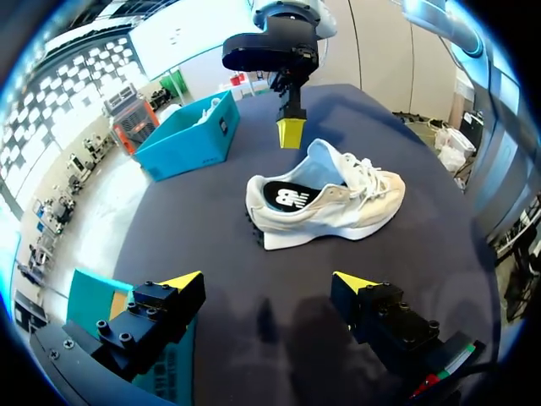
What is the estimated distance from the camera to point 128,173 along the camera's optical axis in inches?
111.80

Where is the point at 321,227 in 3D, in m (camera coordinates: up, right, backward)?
(-0.031, 0.079, -0.259)

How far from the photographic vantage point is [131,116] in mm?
2026

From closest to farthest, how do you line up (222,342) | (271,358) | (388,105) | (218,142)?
(271,358) → (222,342) → (218,142) → (388,105)

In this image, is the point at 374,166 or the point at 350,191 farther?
the point at 374,166

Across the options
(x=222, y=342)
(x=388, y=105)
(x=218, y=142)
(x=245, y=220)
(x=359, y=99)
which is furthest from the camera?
(x=388, y=105)

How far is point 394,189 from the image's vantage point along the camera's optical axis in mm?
243

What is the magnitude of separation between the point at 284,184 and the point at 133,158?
348.3 centimetres

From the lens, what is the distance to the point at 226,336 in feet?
0.736

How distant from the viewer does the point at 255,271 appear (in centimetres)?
28.8

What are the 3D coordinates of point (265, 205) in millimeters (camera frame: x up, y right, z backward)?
(2, -4, -244)

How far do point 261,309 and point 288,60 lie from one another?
1.105 ft

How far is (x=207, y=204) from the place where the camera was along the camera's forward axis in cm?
41.8

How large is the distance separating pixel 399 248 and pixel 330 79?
2.202 meters

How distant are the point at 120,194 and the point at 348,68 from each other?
13.092ft

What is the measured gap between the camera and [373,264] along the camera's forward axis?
243 millimetres

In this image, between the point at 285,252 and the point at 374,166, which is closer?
the point at 285,252

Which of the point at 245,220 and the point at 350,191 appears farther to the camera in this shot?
the point at 245,220

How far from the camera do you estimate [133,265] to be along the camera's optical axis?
1.156ft

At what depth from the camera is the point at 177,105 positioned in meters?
1.807

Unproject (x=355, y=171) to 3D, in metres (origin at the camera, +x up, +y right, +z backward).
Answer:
(0.051, 0.124, -0.230)

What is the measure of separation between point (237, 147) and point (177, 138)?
7.65 inches

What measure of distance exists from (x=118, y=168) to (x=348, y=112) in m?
5.109
